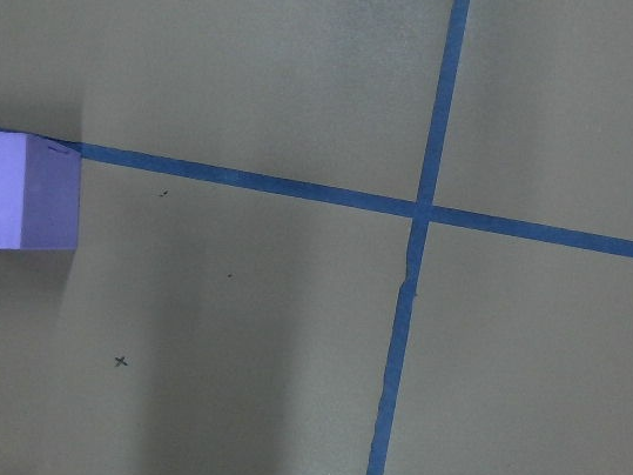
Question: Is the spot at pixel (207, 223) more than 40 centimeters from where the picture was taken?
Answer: no

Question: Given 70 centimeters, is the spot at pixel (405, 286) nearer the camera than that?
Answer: yes

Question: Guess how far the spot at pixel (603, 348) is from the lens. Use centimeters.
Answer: about 32.8 centimeters

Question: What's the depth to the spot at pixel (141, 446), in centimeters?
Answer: about 33.8 centimeters

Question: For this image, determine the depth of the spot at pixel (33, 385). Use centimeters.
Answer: about 34.0 centimeters

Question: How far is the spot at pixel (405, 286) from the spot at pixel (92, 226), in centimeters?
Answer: about 19.7 centimeters

